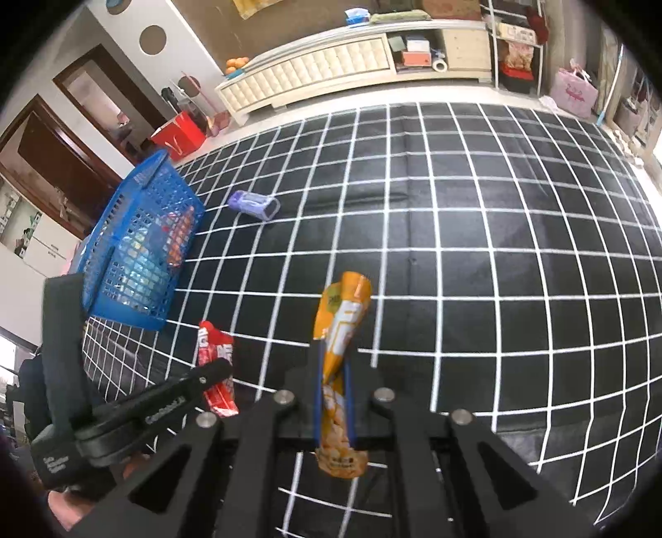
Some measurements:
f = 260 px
<question>What's the 3D distance the spot at pixel (226,370) to the spot at pixel (459,301) in centimetres? Reply in plain English.</question>
<answer>distance from the spot at pixel (226,370) to the spot at pixel (459,301) is roughly 19.6 centimetres</answer>
<question>I want to know how far the spot at pixel (447,254) is from the spot at pixel (211,360). [centimetres] Reply in plain English.</question>
<answer>Measured in 3D, the distance from the spot at pixel (447,254) to the spot at pixel (211,360) is 22.0 centimetres.</answer>
<question>Which lies at a shorter distance from the camera: the spot at pixel (151,260) or the spot at pixel (226,370)? Reply in plain English.</question>
<answer>Between the spot at pixel (151,260) and the spot at pixel (226,370), the lens is nearest to the spot at pixel (226,370).</answer>
<question>Tell me the distance between the camera and the spot at pixel (447,254). [centimetres] Reply in plain English.</question>
<answer>The z-distance from the camera to the spot at pixel (447,254) is 20.5 centimetres.</answer>
